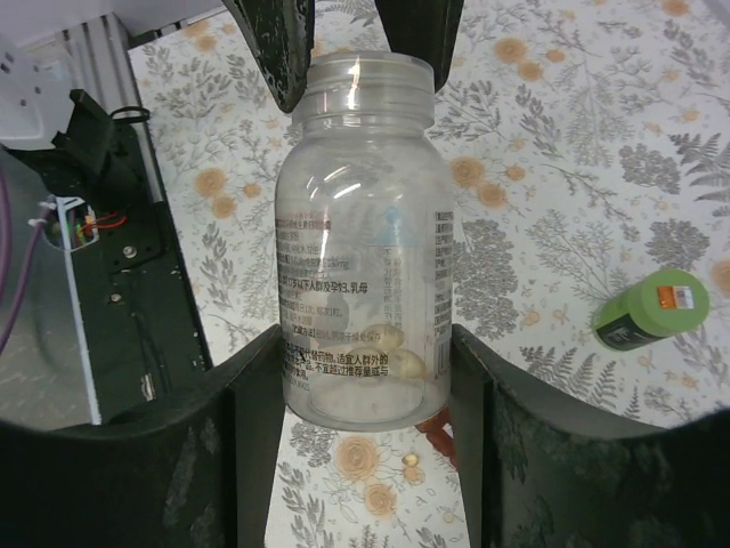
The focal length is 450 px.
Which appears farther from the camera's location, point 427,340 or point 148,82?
point 148,82

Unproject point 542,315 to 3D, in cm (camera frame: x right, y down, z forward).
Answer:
(17.4, 3.7, 45.0)

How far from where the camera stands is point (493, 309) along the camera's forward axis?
1.498ft

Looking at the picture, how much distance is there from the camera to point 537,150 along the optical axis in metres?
0.507

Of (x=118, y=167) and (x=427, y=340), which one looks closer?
(x=427, y=340)

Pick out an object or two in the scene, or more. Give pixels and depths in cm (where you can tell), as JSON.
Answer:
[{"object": "small bright green cylindrical bottle", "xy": [645, 311], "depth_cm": 34.0}, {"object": "clear plastic bottle", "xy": [363, 263]}]

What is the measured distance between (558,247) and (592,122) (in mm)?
163

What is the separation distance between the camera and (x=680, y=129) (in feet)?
1.633

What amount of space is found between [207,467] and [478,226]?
44.6 centimetres

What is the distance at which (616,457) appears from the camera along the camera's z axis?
0.045m

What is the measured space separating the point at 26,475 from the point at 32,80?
0.444 metres

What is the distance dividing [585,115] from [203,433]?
56.5 cm

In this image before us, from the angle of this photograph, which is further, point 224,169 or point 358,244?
point 224,169

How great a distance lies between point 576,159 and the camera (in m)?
0.499

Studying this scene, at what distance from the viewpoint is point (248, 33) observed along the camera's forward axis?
112mm

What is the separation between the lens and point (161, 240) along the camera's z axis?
51.3 centimetres

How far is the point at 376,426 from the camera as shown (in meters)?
0.113

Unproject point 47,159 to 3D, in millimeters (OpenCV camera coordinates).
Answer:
(-298, -110, 408)
